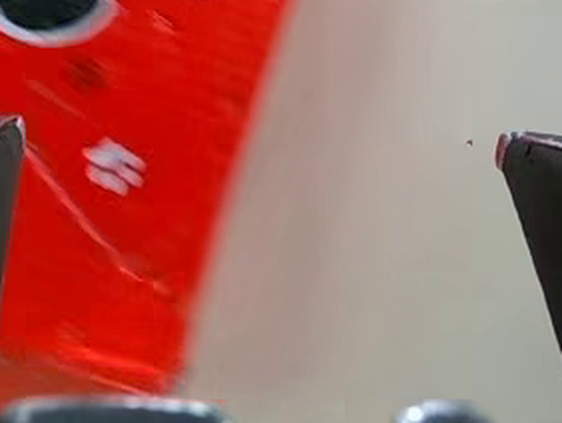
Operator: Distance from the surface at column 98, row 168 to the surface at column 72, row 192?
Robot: 0.7 centimeters.
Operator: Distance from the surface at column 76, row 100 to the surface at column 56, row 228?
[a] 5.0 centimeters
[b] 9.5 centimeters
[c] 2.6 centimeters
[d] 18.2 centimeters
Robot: c
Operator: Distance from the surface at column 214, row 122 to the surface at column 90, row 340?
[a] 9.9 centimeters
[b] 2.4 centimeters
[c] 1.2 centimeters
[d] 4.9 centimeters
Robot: d
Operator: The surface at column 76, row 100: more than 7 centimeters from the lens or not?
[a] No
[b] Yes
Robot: b
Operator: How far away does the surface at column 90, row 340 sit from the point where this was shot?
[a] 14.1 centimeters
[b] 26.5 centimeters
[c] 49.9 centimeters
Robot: a
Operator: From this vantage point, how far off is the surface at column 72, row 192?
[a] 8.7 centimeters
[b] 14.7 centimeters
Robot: b
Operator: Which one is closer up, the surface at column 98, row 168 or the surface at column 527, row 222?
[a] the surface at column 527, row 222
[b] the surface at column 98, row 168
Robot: a
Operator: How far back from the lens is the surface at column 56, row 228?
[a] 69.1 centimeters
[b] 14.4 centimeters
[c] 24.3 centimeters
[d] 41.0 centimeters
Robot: b
